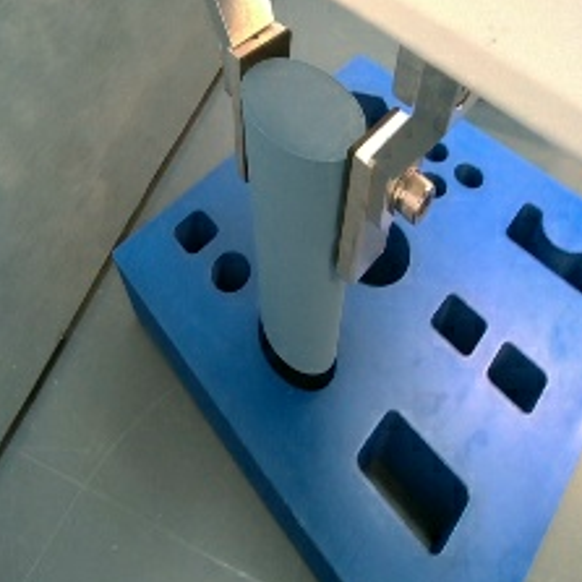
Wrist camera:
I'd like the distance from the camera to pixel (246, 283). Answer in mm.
Looks like 228 millimetres.
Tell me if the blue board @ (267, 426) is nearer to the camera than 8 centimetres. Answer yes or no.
no
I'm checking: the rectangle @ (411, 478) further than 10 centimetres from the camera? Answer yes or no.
yes
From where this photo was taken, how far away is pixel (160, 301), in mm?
The camera is 222 millimetres from pixel (160, 301).
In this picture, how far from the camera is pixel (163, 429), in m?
The depth is 0.24 metres.
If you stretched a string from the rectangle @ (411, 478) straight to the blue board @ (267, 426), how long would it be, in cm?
Just about 8 centimetres.
